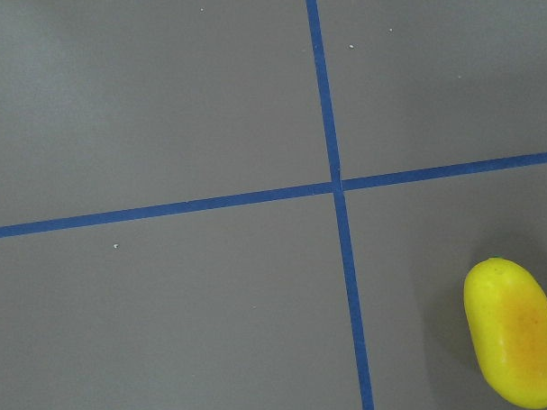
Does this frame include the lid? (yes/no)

No

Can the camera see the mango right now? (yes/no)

Yes

